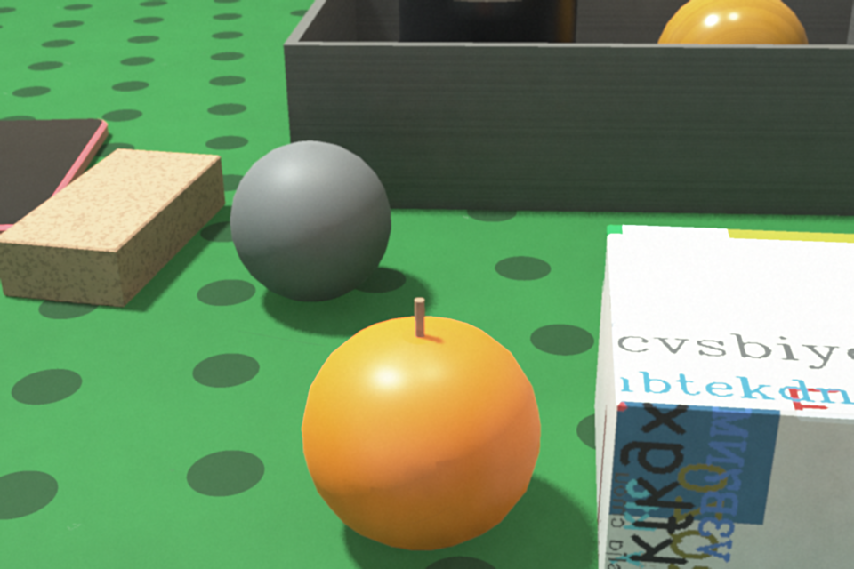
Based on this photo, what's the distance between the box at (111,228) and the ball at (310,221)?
0.091 m
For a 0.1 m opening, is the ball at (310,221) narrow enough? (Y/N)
Y
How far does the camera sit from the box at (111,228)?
0.423 m
